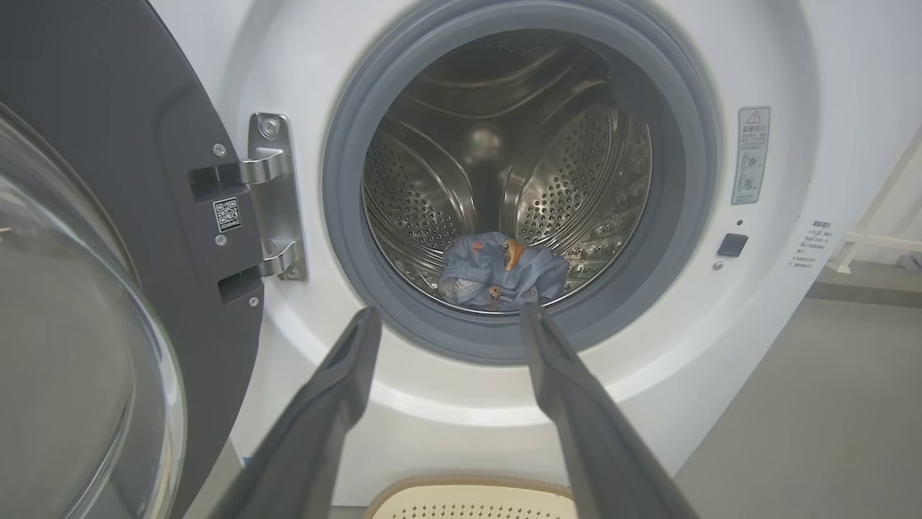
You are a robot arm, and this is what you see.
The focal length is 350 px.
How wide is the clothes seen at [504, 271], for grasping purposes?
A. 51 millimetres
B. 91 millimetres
B
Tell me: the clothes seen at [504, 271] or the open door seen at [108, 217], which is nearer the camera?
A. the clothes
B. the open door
B
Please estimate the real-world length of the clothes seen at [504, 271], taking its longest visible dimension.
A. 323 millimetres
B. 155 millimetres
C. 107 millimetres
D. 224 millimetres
B
